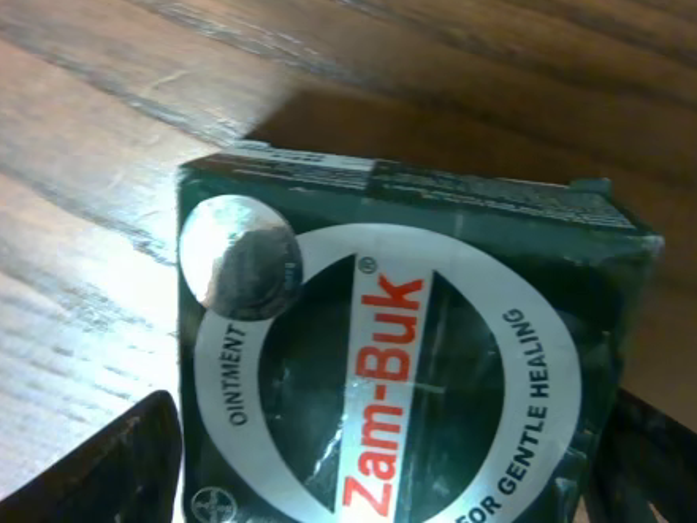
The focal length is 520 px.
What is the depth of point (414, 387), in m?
0.070
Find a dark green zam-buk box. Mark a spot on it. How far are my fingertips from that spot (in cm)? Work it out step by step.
Where the fingertips would meet: pixel (355, 424), depth ≈ 9.5 cm
Dark green zam-buk box: pixel (409, 298), depth ≈ 6.6 cm
Ahead = object depth − fingertip depth = 6.6 − 9.5 = -2.9 cm
Right of the fingertips ≈ 0.7 cm
Down from the fingertips ≈ -2.7 cm
Distance = √(ahead² + right² + down²) = √((-2.9)² + 0.7² + (-2.7)²) = 4.0 cm
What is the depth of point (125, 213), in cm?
9.7
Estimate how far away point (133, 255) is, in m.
0.100
